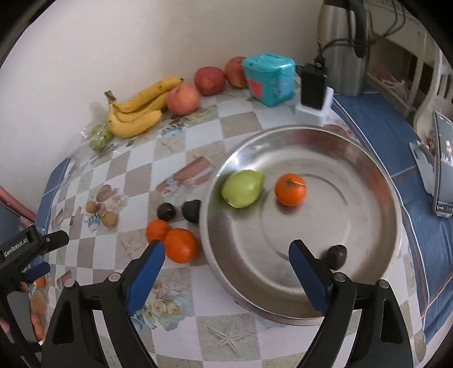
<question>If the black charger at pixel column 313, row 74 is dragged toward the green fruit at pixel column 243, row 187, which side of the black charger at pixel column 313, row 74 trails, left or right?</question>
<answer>Right</answer>
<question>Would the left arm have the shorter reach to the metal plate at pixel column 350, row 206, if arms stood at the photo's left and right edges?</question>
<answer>No</answer>
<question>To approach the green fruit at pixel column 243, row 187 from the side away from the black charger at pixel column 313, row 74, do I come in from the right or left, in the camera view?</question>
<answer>Left</answer>
